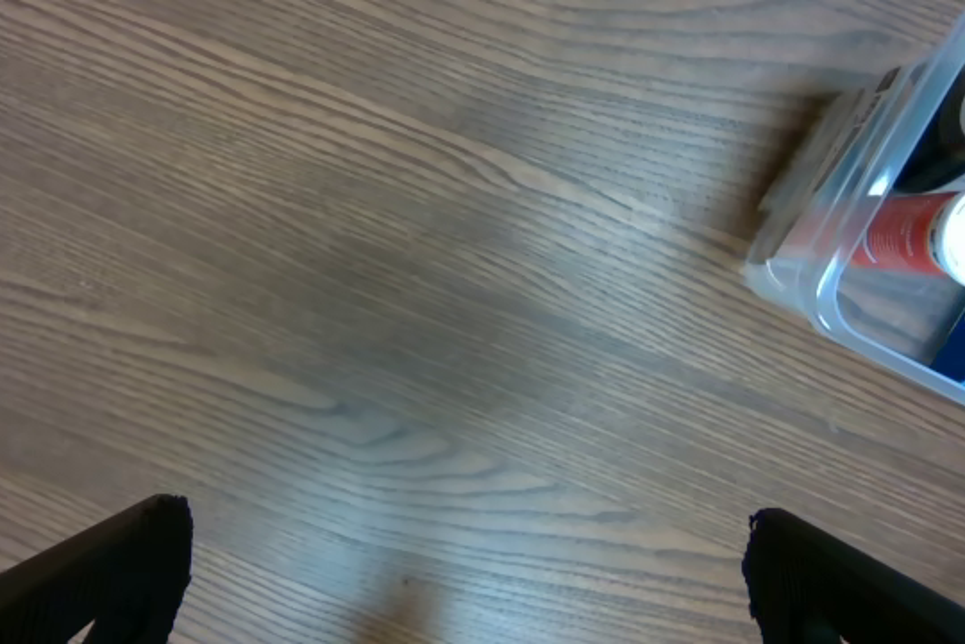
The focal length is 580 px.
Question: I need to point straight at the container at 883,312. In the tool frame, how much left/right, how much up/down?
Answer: 22.5 cm to the right and 5.9 cm down

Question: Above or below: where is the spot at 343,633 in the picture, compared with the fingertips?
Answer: below

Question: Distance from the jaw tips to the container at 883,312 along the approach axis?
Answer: 21.1 cm

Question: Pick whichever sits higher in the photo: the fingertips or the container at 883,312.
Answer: the container at 883,312

